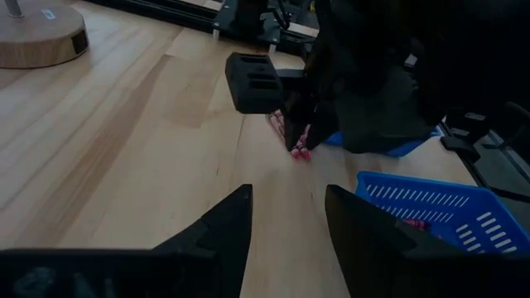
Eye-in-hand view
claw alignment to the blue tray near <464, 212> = 8 in right, 4 in down
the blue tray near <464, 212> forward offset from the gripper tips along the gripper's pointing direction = 6 in
